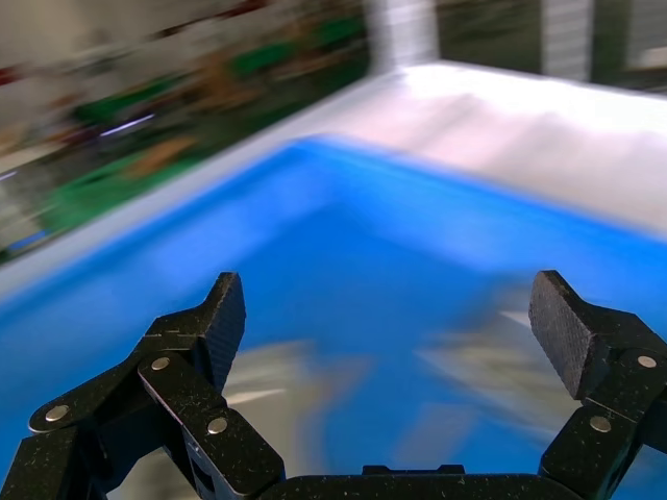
Q1. How long would a straight line from the surface at 446,445 to the surface at 282,398 be (cm)?
A1. 12.5

Q2. Could you estimate how far the surface at 263,384 is from the camera (cm)?
A2. 35.5

Q3. How far into the scene is the surface at 446,445, counting from the camera (cm)?
A3. 29.0

Q4. what is distance of the surface at 282,398 to the camera
Give it in cm.
A4. 34.3

Q5. What depth does the camera see the surface at 312,445 at (cm)?
A5. 30.9

Q6. Report the depth value at the surface at 305,417. Give it in cm.
A6. 32.7

